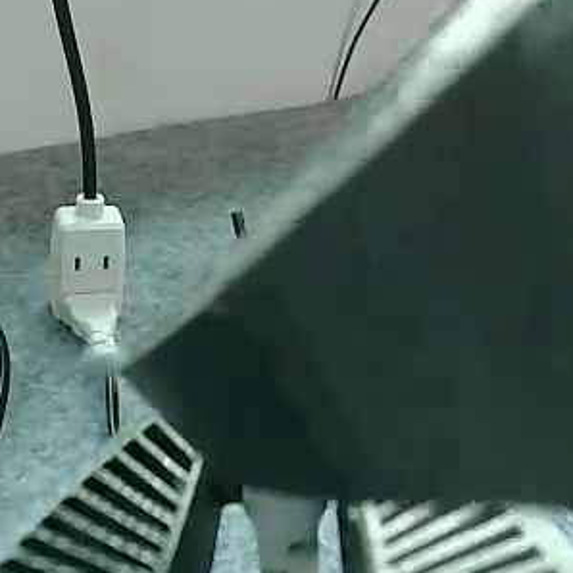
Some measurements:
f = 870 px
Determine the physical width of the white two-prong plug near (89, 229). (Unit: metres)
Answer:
That'd be about 0.030 m.
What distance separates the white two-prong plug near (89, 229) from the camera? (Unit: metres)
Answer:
That's 0.363 m.
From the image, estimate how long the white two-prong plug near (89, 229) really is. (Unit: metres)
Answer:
It comes to about 0.059 m.
